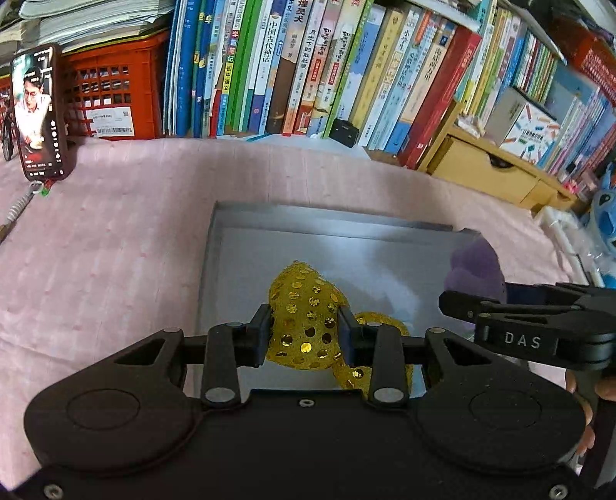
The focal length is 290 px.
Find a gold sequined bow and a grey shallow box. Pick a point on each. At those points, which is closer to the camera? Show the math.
Gold sequined bow: pixel (304, 312), depth ≈ 14.0 cm
Grey shallow box: pixel (210, 277), depth ≈ 20.5 cm
Compare the depths: 14.0 < 20.5
Answer: gold sequined bow
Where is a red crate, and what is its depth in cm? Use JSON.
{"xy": [116, 96], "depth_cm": 23.9}
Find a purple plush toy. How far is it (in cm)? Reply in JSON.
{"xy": [476, 269], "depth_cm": 19.1}
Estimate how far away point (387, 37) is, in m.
0.276
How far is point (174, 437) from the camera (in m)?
0.042
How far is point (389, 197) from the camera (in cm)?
33.5
